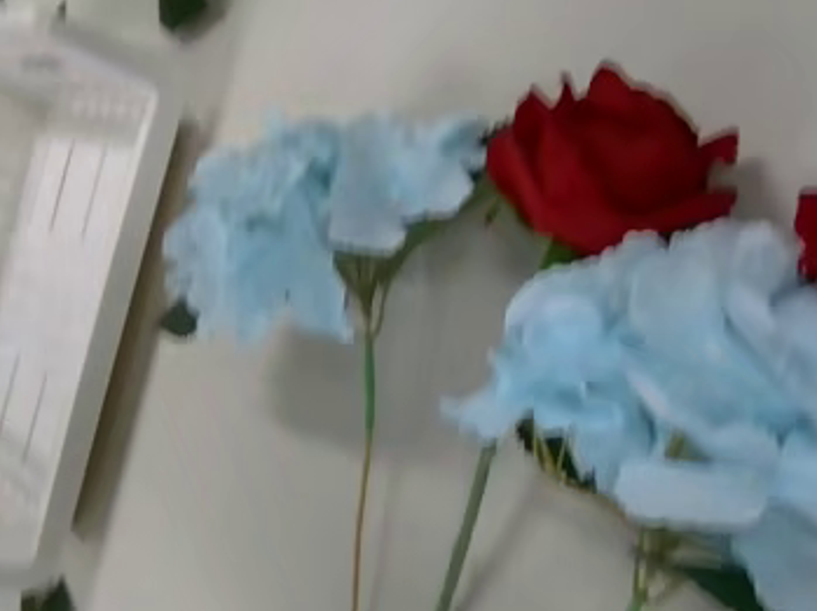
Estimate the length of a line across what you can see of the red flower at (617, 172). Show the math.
Real size ≈ 7.9 cm
Endpoints: (512, 118), (708, 219)
Apparent size = sqrt((708 - 512)^2 + (219 - 118)^2) = 220 px
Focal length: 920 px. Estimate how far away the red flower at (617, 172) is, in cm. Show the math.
Depth = focal length * real size / apparent size = 920 * 7.9 / 220 = 33.0 cm
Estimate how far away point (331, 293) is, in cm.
36.4
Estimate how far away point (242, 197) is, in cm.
38.2
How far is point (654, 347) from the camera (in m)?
0.253
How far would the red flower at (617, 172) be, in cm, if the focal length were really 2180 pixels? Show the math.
Depth = focal length * real size / apparent size = 2180 * 7.9 / 220 = 78.3 cm
